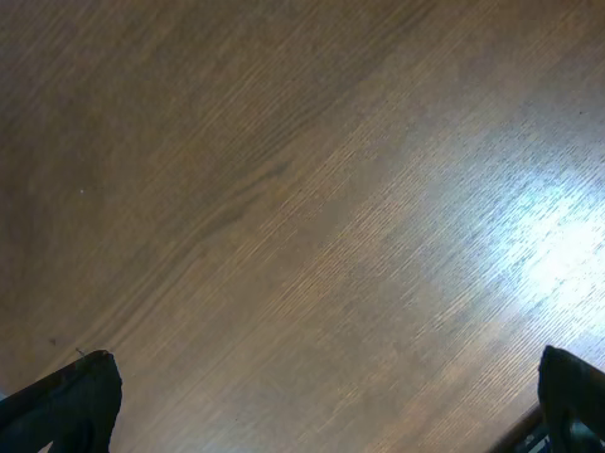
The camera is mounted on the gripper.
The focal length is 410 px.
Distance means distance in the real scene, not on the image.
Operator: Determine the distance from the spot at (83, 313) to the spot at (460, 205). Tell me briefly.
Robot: Just about 0.326 m.
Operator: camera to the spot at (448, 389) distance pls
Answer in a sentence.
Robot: The spot at (448, 389) sits about 0.357 m away.
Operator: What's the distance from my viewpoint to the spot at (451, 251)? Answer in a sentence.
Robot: It's roughly 0.338 m from the lens.
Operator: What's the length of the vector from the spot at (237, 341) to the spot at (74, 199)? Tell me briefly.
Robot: Looks like 0.176 m.
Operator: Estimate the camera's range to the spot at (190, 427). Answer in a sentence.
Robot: The spot at (190, 427) sits about 0.361 m away.
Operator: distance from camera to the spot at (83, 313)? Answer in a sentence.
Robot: I'd say 0.346 m.
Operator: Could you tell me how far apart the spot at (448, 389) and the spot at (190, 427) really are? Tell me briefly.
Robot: Roughly 0.229 m in a straight line.
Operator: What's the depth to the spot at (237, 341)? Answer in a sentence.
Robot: It's 0.350 m away.
